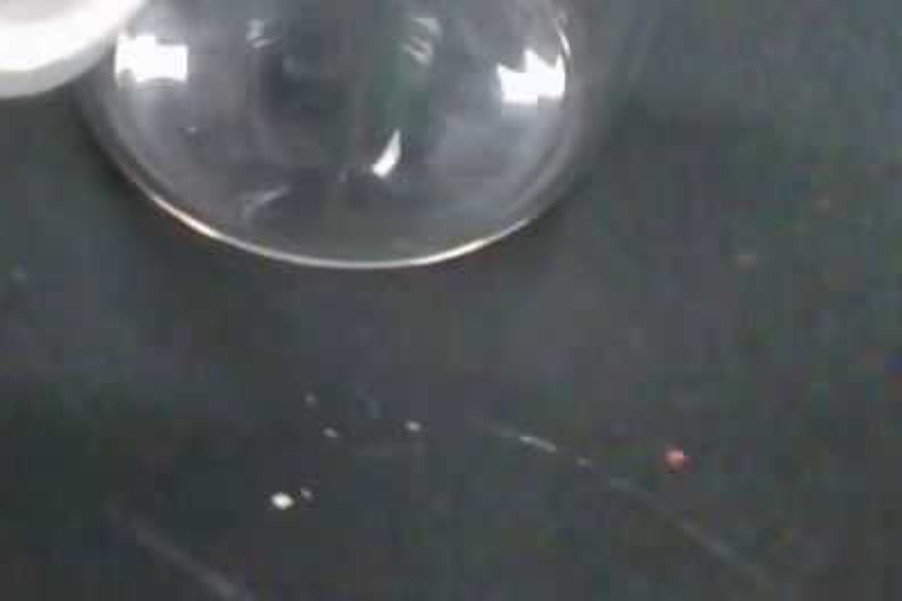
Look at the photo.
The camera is 11.7 centimeters above the table.
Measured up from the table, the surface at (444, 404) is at 0.0 centimeters.
